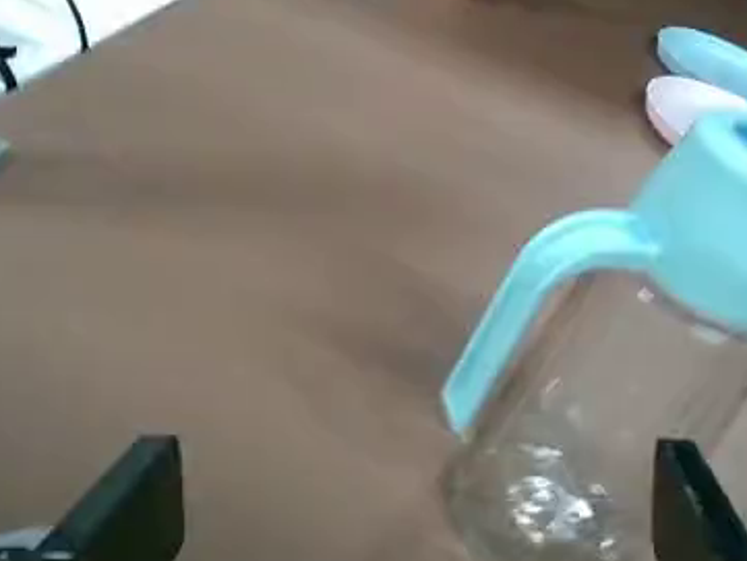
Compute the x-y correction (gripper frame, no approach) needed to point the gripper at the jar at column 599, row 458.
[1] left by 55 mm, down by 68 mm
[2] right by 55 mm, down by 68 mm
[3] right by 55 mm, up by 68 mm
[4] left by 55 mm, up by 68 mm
2
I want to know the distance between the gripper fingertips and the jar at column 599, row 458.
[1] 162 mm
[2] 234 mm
1
